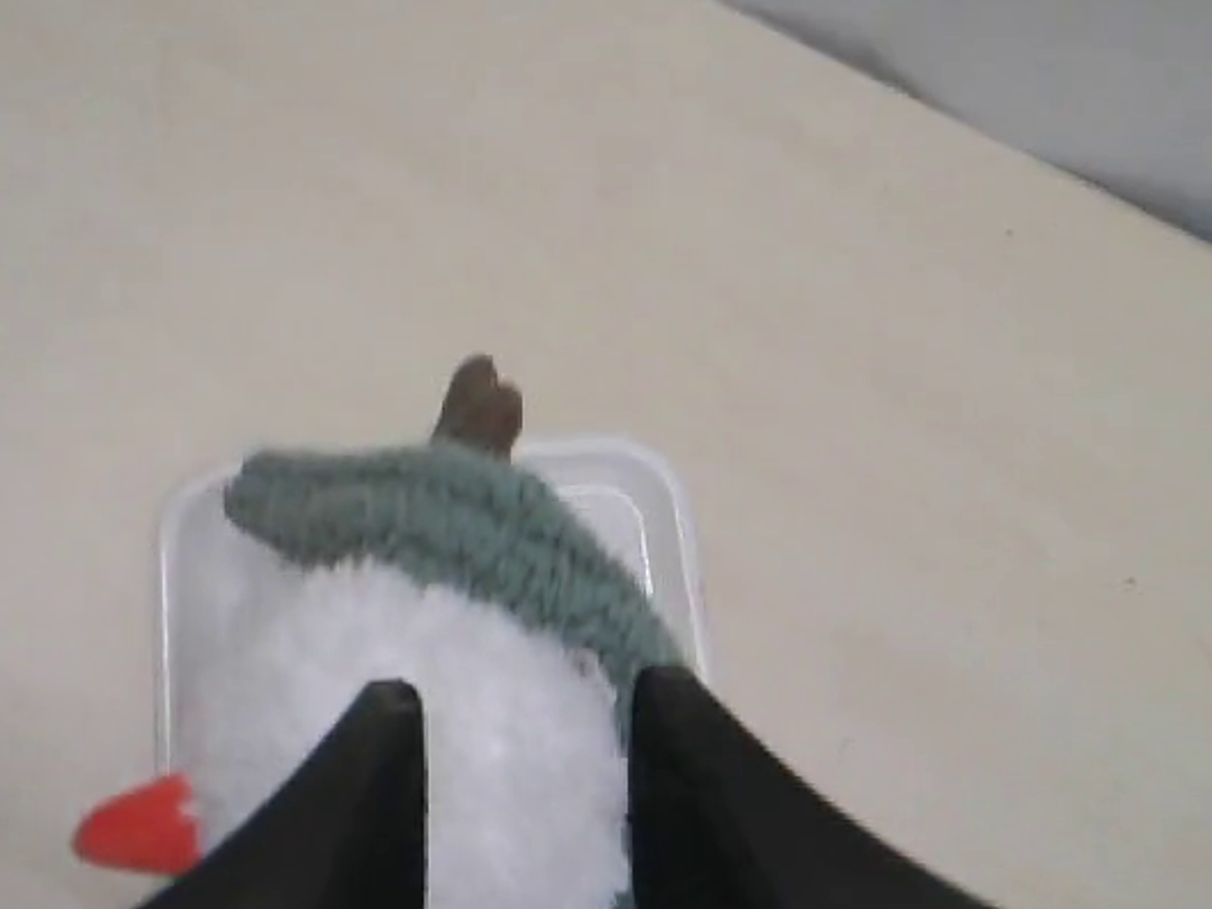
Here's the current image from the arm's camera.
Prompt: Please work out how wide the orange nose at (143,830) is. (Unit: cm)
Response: around 1.7 cm

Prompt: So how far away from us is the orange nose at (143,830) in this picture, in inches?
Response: around 9.4 in

